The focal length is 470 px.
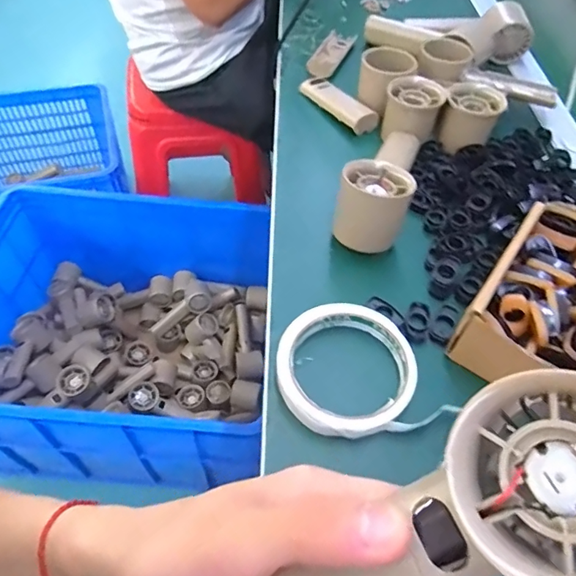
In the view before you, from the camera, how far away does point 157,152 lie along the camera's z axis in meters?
1.032

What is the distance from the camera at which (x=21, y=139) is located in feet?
4.144

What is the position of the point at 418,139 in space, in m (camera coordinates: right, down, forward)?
(0.132, -0.150, 0.473)

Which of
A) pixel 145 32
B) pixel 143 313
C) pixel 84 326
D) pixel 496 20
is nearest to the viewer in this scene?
pixel 496 20

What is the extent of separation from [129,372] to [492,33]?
33.57 inches

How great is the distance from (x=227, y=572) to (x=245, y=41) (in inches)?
36.09

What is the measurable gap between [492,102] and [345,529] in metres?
0.450

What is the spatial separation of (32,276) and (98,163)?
494 millimetres

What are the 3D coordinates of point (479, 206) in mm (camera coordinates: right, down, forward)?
(170, -72, 416)

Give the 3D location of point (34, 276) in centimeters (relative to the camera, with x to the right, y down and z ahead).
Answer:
(-55.9, -2.6, 103.2)

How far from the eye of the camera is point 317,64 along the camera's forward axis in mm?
552

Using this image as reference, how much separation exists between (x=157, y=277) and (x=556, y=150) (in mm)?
862

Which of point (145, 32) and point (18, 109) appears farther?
point (18, 109)

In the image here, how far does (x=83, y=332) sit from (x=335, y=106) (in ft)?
2.395

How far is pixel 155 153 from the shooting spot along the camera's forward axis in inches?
40.72

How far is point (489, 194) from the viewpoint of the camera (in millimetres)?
428

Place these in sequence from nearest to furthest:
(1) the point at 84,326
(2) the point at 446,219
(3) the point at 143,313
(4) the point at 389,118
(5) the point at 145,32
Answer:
(2) the point at 446,219 → (4) the point at 389,118 → (5) the point at 145,32 → (1) the point at 84,326 → (3) the point at 143,313

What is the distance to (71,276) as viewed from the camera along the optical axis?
1074mm

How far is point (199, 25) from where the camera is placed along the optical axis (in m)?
0.833

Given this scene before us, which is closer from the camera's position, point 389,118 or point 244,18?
point 389,118

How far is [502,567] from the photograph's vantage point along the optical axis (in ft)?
0.411

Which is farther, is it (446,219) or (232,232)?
(232,232)

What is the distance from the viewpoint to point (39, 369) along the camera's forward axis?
2.943ft
